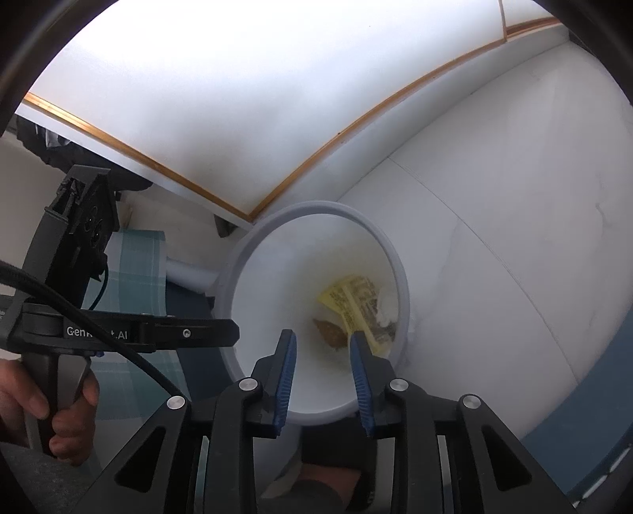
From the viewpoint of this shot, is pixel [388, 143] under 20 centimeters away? No
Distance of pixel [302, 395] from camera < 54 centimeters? Yes
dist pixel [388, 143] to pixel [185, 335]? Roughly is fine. 44 centimeters
